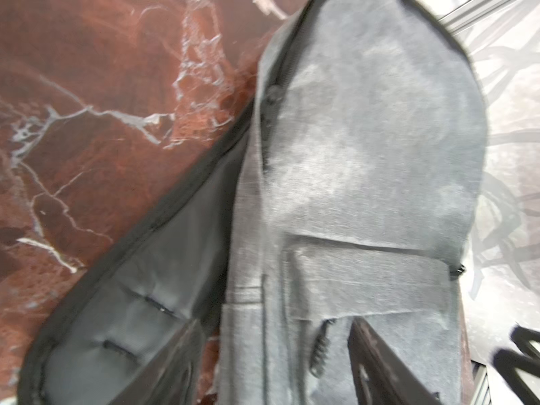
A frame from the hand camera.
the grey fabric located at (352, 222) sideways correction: 6.3 centimetres right
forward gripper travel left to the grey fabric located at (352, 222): 9.7 centimetres
